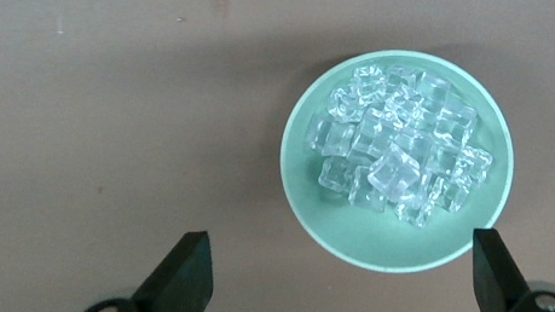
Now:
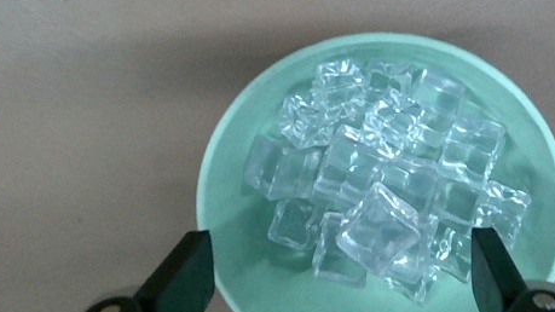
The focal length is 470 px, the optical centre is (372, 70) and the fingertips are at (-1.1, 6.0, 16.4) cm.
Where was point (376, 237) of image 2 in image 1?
[392, 178]
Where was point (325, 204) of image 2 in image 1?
[357, 162]
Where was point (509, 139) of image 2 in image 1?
[479, 119]
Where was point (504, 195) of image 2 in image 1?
[475, 154]
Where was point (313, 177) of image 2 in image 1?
[350, 143]
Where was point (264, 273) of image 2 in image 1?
[317, 204]
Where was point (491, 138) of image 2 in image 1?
[467, 118]
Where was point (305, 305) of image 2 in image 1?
[344, 226]
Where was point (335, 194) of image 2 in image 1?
[365, 152]
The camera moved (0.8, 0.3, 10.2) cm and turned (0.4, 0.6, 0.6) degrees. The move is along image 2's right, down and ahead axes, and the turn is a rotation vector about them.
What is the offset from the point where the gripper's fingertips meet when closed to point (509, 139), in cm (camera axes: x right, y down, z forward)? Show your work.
In image 1: (479, 119)
Lens distortion: small
With the camera's turn undone = (479, 119) rotated by (-0.4, -0.6, -0.6) degrees = (474, 121)
Parallax in x = 474 − 509 = -35 px
Pixels from centre = 474 − 372 = 102 px
Depth = (focal length × move right − pixels from centre × move ahead) ÷ parallax = (470 × 0.8 − 102 × 10.2) ÷ (-35) = (376 − 1040.4) ÷ (-35) = -664.4 ÷ (-35) = 19.0 cm
Right of the camera = (x − centre x) × depth ÷ focal length = (509 − 372) × 19.0 ÷ 470 = 5.5 cm
Down from the camera = (y − centre y) × depth ÷ focal length = (139 − 70) × 19.0 ÷ 470 = 2.8 cm
From the fingertips = (right, down, depth) − fingertips = (5.5, 2.8, 19.0) − (-1.1, 6.0, 16.4) = (6.6, -3.2, 2.6) cm
If I closed now, would that point be between the fingertips? no
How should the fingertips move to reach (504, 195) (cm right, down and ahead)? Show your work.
In image 1: (475, 154)
Lens distortion: small
With the camera's turn undone = (475, 154) rotated by (-0.4, -0.6, -0.6) degrees = (471, 156)
Parallax in y = 156 − 195 = -39 px
Pixels from centre = 156 − 70 = 86 px
Depth = (focal length × move down − pixels from centre × move ahead) ÷ parallax = (470 × 0.3 − 86 × 10.2) ÷ (-39) = (141 − 877.2) ÷ (-39) = -736.2 ÷ (-39) = 18.9 cm
Right of the camera = (x − centre x) × depth ÷ focal length = (504 − 372) × 18.9 ÷ 470 = 5.3 cm
Down from the camera = (y − centre y) × depth ÷ focal length = (195 − 70) × 18.9 ÷ 470 = 5.0 cm
From the fingertips = (right, down, depth) − fingertips = (5.3, 5.0, 18.9) − (-1.1, 6.0, 16.4) = (6.4, -1.0, 2.5) cm
If I closed now, would that point be between the fingertips? no
